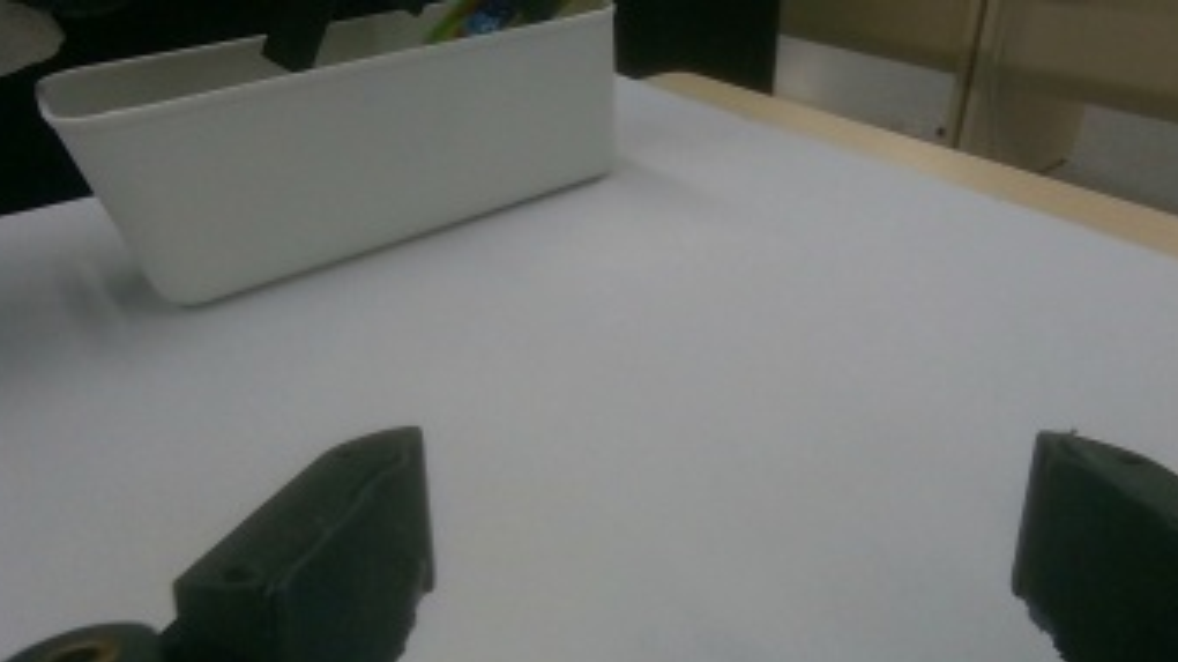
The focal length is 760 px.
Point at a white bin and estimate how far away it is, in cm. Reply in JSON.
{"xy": [265, 168], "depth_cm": 34.9}
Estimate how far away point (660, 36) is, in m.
1.238
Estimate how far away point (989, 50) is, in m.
1.651
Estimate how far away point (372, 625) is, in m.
0.079
